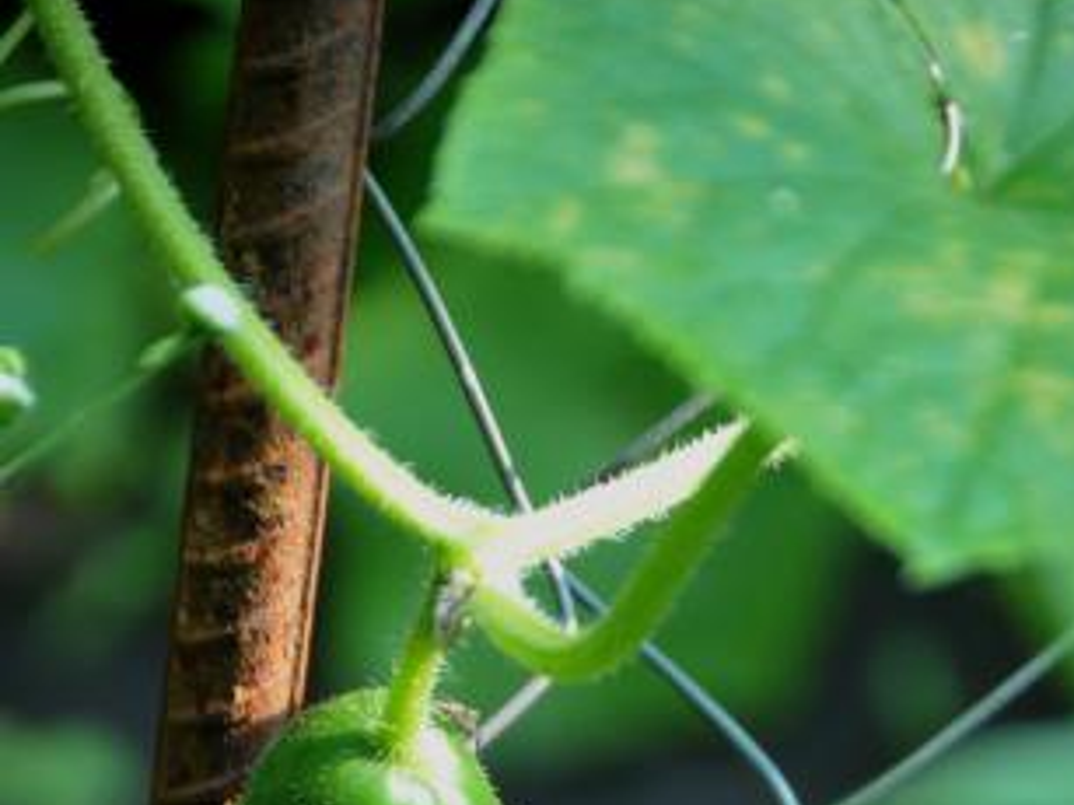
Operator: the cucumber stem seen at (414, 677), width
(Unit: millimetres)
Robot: Around 4 mm
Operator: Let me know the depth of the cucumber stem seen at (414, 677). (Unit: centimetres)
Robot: Around 46.6 cm
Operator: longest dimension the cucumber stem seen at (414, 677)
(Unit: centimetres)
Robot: Around 1.8 cm
